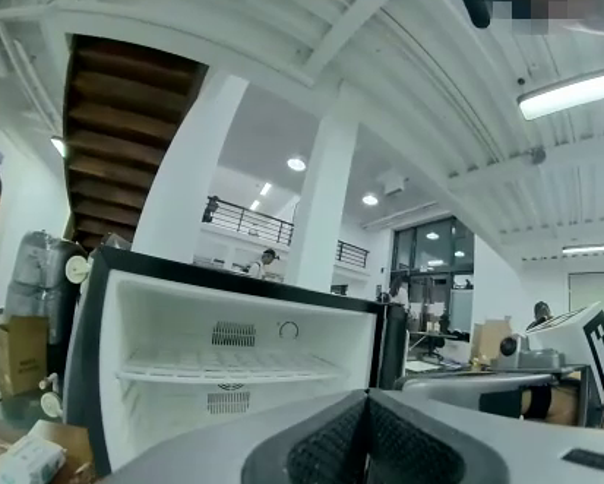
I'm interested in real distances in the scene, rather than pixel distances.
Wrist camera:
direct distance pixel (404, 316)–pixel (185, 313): 16.3 inches
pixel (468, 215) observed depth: 94.9 inches
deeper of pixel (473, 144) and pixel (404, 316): Pixel (473, 144)
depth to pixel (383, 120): 70.8 inches
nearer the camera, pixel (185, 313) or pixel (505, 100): Pixel (185, 313)
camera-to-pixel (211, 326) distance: 16.8 inches
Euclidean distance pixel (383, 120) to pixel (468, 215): 68.5 inches
